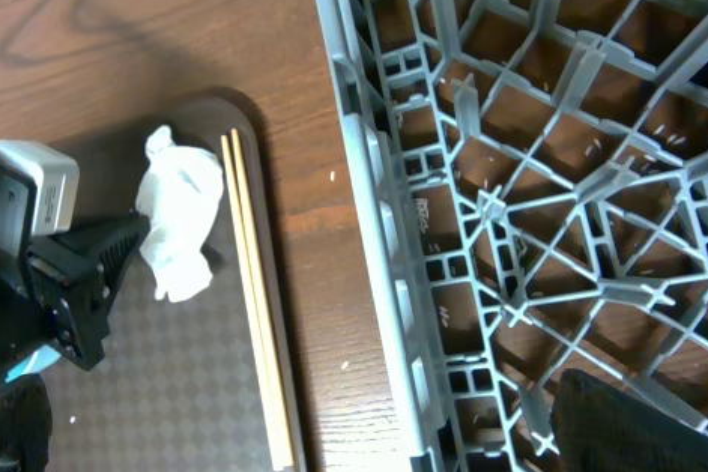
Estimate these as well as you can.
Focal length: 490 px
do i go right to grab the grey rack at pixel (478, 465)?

yes

